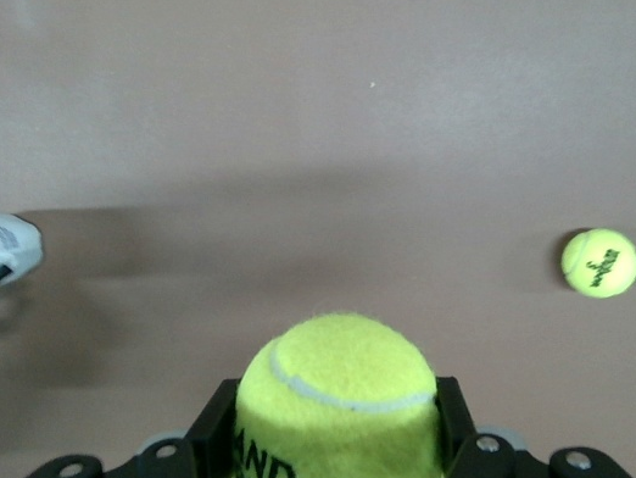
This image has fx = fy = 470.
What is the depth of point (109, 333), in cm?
54.2
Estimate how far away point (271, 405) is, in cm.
11.8
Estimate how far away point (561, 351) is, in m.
0.52
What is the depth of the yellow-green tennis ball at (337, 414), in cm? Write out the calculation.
Real size ≈ 5.4 cm
Edges: (236, 414), (438, 414)
Apparent size = 438 - 236 = 202 px
Distance from the camera = focal length * real size / apparent size = 470 * 5.4 / 202 = 12.6 cm
